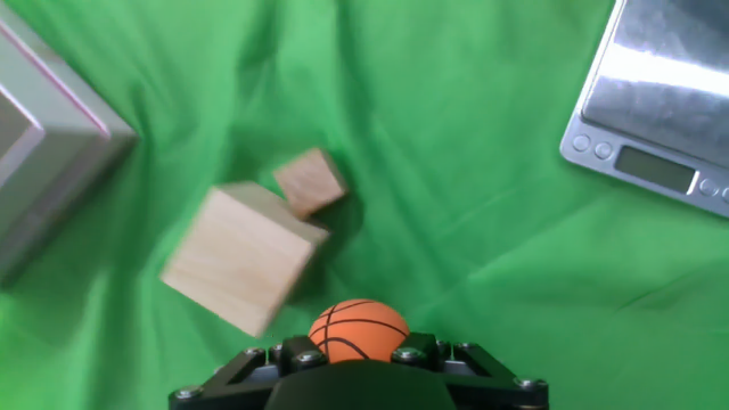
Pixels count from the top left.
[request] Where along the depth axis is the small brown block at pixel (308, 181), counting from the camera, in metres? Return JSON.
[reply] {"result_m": 0.289}
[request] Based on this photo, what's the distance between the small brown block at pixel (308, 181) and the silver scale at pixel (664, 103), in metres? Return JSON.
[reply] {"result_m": 0.200}
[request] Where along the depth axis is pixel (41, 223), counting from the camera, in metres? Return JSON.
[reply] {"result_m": 0.319}
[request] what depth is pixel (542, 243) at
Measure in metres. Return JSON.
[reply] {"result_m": 0.303}
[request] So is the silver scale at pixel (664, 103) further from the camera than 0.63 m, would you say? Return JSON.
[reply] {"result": false}
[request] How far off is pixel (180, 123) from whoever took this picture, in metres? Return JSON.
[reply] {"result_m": 0.323}
